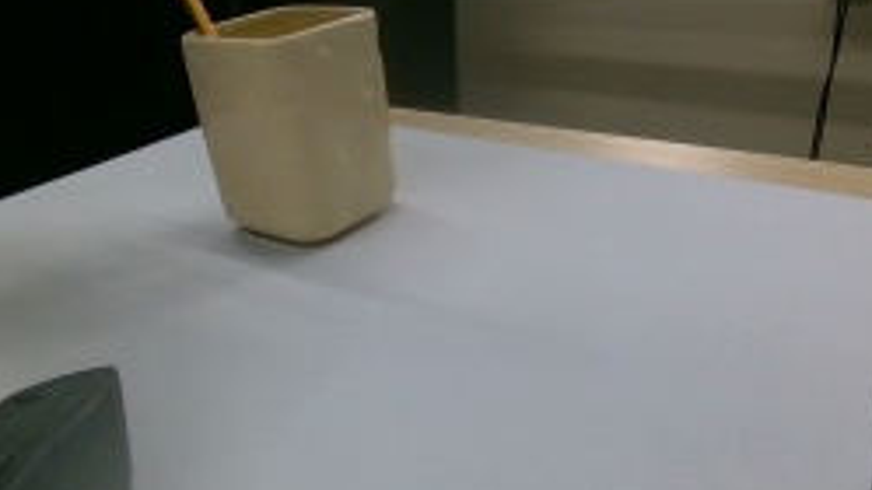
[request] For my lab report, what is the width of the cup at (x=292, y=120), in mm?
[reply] 98 millimeters
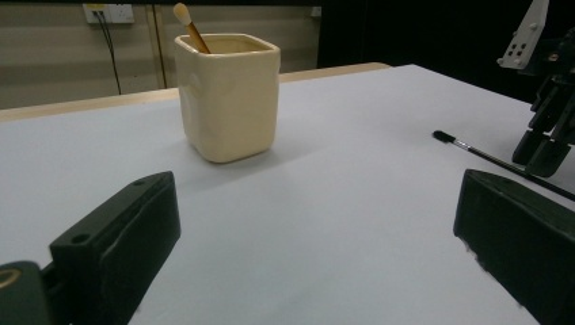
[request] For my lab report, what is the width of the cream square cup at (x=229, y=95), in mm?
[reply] 95 millimeters
